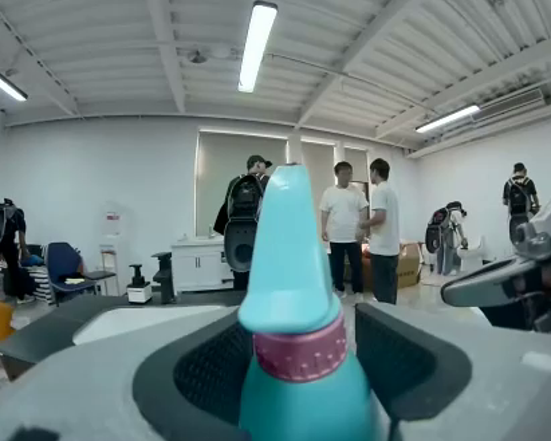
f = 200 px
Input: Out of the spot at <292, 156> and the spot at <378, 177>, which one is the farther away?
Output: The spot at <292, 156>
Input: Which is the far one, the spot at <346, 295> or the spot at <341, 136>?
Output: The spot at <341, 136>
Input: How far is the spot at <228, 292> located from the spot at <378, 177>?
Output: 1.58 m
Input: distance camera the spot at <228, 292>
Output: 0.84 m
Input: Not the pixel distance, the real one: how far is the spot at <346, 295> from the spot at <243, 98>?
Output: 3.30 m
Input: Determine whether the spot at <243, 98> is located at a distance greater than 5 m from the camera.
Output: No
